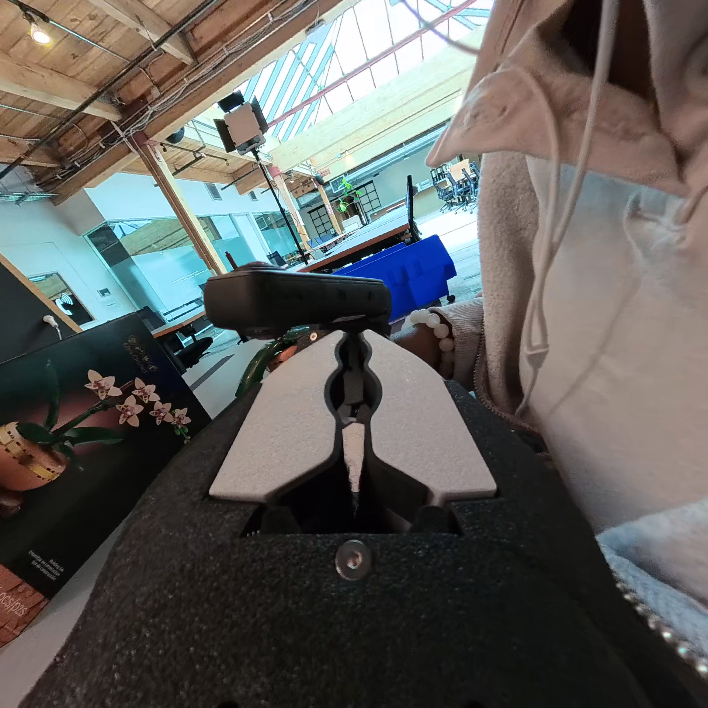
Let me know the depth of pixel 646,616. Tell me briefly.
The depth is 4.0 inches.
Which of pixel 554,448 or pixel 671,368 is the shorter distance from the camera? Tell me briefly.
Pixel 671,368 is closest.
I want to know how far pixel 672,360 is from the camera. Tell me briefly.
Maybe 4.2 inches.
How far away from the viewer does pixel 24,58 sit? Tell me briefly.
112.0 inches or so.
Estimate depth: pixel 524,358. Tell me briefly.
Roughly 7.0 inches from the viewpoint.
Estimate the distance from the camera to pixel 116,419. Tell me briefly.
Its depth is about 13.2 inches.
